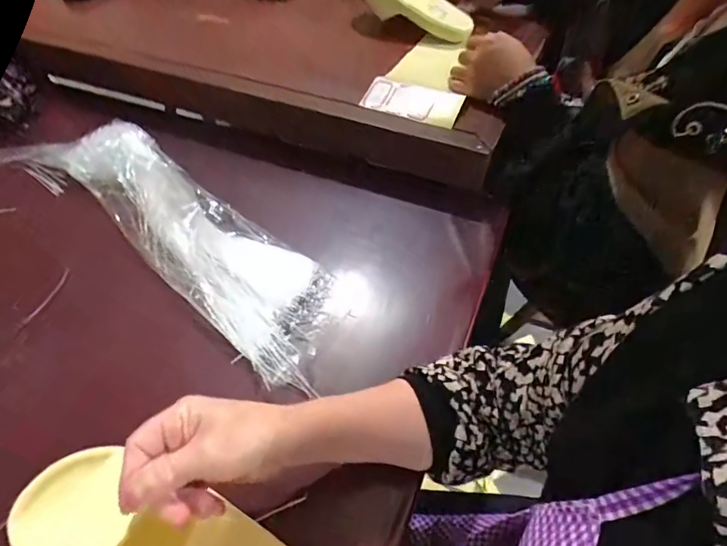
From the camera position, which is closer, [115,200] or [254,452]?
[254,452]

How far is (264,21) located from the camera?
935mm

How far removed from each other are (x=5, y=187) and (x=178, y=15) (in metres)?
0.550

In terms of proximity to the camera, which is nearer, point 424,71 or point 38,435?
point 38,435

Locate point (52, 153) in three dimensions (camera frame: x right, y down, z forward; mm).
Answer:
(-473, -181, 697)

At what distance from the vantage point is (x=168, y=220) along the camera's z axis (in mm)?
573

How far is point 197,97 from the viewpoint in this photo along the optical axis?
731 mm

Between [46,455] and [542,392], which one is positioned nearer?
[542,392]

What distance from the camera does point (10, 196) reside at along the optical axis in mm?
644

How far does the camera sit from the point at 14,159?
0.688 metres

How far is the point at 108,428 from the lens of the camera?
49.2cm

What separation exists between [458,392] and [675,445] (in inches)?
5.76

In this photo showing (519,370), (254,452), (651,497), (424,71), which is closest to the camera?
(651,497)

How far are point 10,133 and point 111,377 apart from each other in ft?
1.716

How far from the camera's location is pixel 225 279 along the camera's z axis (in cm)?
51.9

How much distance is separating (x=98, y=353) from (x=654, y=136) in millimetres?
612

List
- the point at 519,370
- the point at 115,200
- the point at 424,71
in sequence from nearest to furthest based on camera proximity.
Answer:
1. the point at 519,370
2. the point at 115,200
3. the point at 424,71

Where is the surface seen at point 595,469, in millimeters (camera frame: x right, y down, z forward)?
(157, 134, 311)

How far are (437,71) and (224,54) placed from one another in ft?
1.844

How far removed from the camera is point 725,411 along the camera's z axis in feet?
0.630

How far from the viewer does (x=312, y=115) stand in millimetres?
645

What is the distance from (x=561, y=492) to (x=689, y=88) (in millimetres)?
361

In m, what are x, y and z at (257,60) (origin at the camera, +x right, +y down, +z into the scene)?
(-0.237, -0.473, 1.022)
